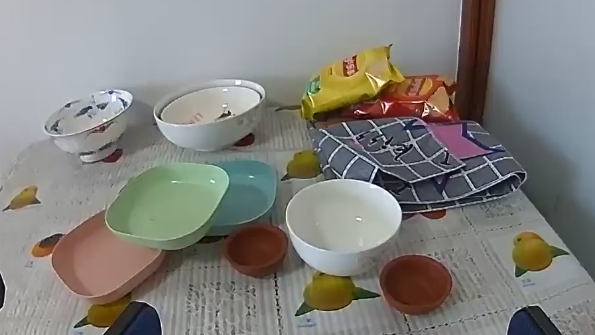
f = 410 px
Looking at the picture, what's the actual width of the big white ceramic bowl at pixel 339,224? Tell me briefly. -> Something like 11.7 centimetres.
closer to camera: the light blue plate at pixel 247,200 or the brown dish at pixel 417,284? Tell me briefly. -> The brown dish, it seems.
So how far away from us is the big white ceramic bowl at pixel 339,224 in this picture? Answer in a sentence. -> The depth is 47.0 centimetres.
